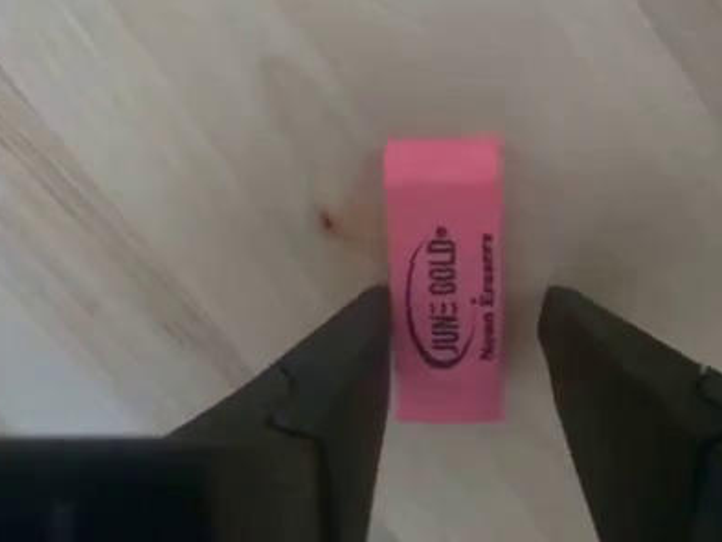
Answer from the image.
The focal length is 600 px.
(1) I'm curious how wide the pink eraser is. Roughly is fine. Reply in plain English.
Solution: 17 mm
(2) Whats the length of the pink eraser
Roughly is fine. Reply in plain English.
Solution: Looks like 44 mm.
